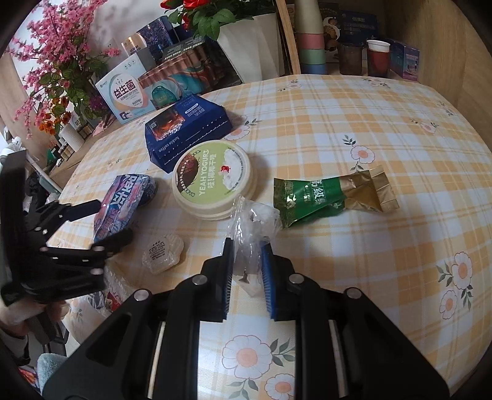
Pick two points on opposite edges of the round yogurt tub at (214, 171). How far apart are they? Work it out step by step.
Physical span ≈ 8.3 cm
Edge pixels: (181, 207), (244, 151)
Span in pixels = √((244 - 181)² + (207 - 151)²) = 84 px
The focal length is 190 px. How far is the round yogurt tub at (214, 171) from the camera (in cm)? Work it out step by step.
Depth = focal length × physical span / span in pixels = 190 × 8.3 / 84 = 18.8 cm
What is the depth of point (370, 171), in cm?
15.1
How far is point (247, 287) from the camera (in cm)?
12.3
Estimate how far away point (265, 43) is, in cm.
33.4
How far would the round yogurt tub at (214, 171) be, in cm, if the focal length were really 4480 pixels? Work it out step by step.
Depth = focal length × physical span / span in pixels = 4480 × 8.3 / 84 = 442.7 cm
